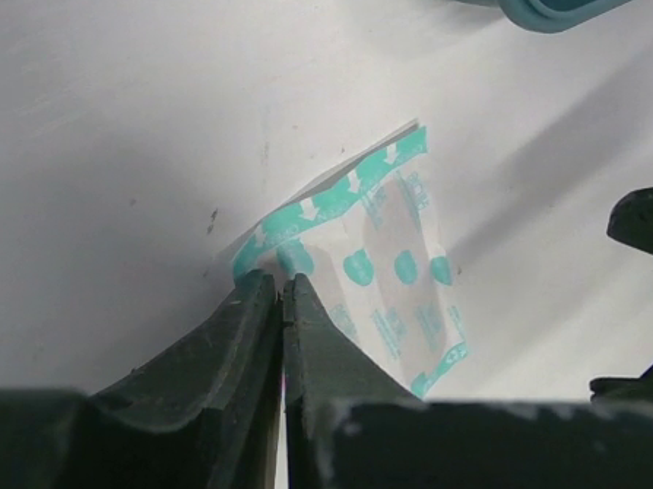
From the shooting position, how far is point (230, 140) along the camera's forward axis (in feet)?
0.436

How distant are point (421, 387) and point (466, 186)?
0.222 feet

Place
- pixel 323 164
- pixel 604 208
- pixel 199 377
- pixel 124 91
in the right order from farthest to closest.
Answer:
1. pixel 604 208
2. pixel 323 164
3. pixel 124 91
4. pixel 199 377

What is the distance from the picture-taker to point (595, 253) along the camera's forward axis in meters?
0.247

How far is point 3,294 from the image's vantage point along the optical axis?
0.381 feet

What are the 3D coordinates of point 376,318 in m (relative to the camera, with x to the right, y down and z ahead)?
(0.014, 0.021, 0.183)

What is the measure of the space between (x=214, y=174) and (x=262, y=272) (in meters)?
0.025

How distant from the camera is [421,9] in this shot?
0.495 ft

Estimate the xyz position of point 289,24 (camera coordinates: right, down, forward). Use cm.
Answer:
(-0.8, -4.7, 13.1)

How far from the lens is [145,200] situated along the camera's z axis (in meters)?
0.127

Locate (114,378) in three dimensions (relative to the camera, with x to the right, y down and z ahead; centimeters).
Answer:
(-4.6, 2.9, 13.8)

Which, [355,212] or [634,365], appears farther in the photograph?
[634,365]

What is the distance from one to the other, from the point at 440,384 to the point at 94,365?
0.121 meters

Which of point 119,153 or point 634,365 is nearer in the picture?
point 119,153

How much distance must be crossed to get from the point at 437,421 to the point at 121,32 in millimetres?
101

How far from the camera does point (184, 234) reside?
0.135 metres

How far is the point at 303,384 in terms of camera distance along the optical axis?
82 mm

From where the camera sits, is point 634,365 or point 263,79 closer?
point 263,79

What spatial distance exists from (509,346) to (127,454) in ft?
0.681

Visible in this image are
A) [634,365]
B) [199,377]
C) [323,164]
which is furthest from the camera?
[634,365]

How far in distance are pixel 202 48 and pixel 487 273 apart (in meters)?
0.125

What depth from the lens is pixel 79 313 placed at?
0.127m

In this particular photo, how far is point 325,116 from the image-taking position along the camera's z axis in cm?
14.5
